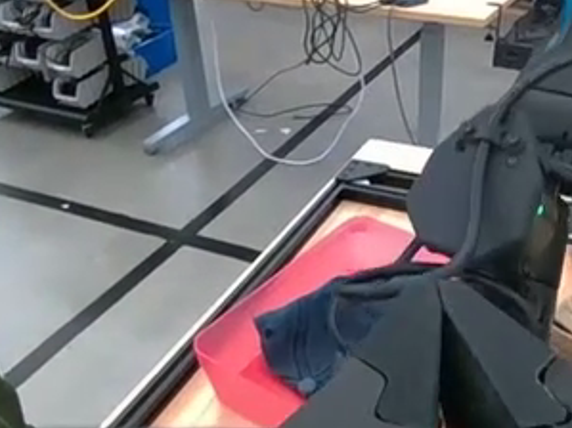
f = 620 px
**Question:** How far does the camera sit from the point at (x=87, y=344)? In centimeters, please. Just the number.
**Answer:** 202.5

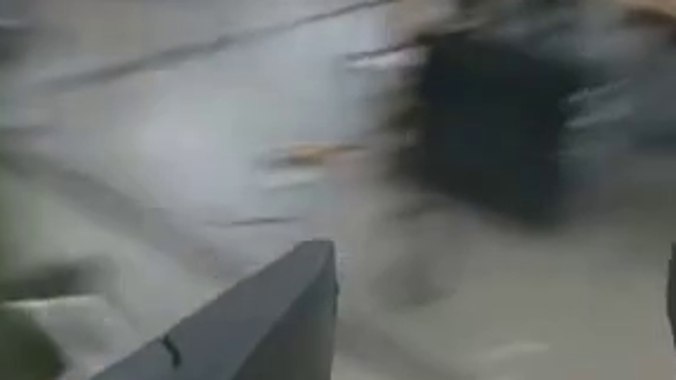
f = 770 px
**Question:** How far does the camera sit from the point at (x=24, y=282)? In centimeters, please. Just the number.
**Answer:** 49.0

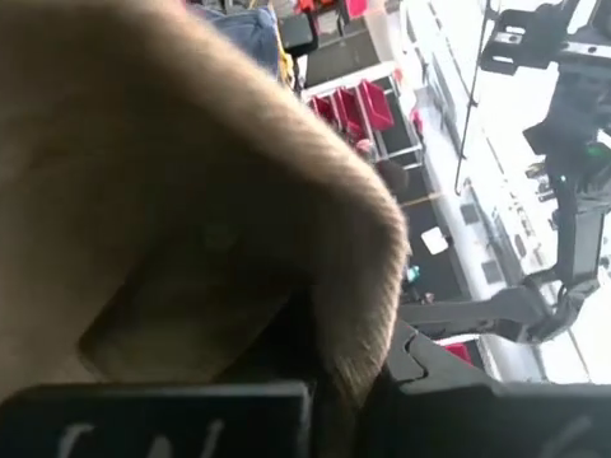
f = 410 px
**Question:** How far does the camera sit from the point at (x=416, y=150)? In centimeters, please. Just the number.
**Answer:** 531.1

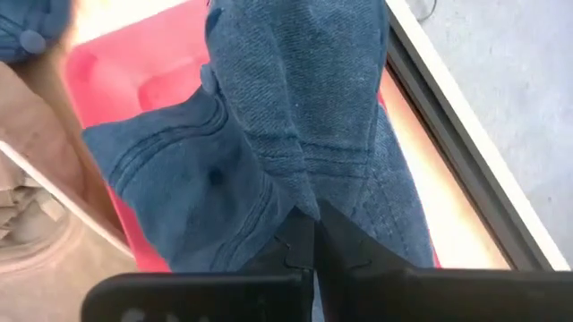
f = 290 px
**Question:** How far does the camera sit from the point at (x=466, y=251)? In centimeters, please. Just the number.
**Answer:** 25.1

